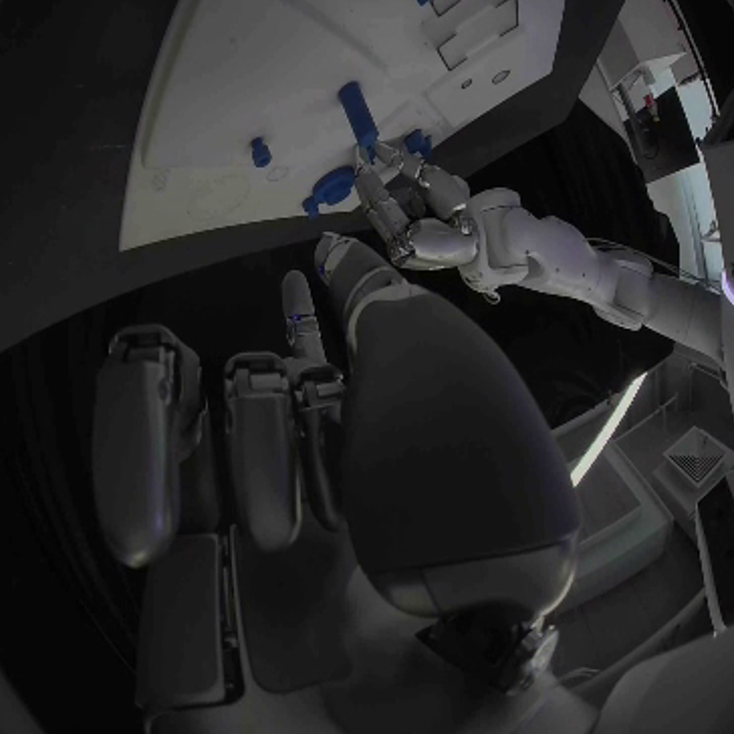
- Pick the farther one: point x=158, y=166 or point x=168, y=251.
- point x=168, y=251
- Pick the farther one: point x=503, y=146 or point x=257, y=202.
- point x=503, y=146
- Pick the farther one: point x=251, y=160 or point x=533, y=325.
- point x=533, y=325
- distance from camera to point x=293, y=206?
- 32.1 centimetres
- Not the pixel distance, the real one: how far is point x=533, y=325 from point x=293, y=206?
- 112.1 centimetres
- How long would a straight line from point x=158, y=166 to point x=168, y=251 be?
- 15.9 centimetres
